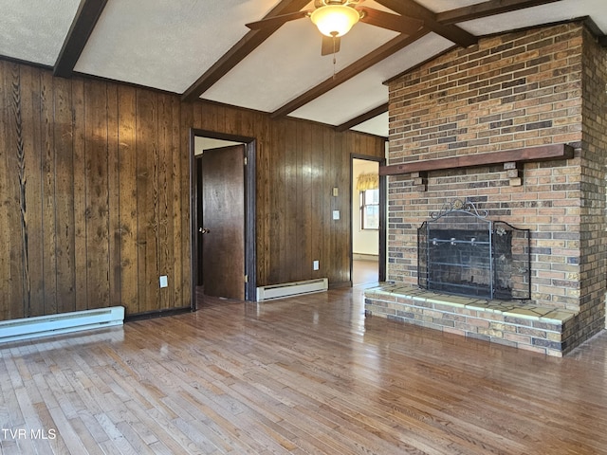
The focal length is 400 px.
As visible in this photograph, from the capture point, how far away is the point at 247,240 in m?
4.97

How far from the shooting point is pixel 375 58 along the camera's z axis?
3.92 m

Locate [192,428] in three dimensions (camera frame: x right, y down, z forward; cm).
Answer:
(-55, 100, 197)

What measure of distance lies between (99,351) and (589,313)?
4089 mm

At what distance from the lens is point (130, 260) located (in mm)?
4000

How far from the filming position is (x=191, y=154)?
439 cm

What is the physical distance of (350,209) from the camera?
6043 mm

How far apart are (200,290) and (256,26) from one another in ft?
13.4

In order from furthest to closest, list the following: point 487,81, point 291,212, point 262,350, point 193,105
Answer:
point 291,212 → point 193,105 → point 487,81 → point 262,350

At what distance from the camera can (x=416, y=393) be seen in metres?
2.33

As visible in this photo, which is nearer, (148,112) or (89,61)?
(89,61)

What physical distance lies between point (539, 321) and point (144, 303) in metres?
3.62

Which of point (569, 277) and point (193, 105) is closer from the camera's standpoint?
point (569, 277)

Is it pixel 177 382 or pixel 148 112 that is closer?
pixel 177 382

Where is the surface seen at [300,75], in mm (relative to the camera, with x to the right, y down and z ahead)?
(-36, -1628, 4230)

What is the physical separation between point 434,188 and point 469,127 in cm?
68

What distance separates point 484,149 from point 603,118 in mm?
1045

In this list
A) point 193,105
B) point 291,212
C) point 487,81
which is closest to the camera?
point 487,81

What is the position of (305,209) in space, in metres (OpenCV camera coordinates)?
(0.03, -0.24, 5.50)

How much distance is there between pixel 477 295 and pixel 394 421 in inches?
83.3

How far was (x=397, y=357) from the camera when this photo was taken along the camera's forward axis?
2936 millimetres

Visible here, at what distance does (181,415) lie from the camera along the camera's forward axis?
2.10 m

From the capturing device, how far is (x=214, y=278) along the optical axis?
17.5ft
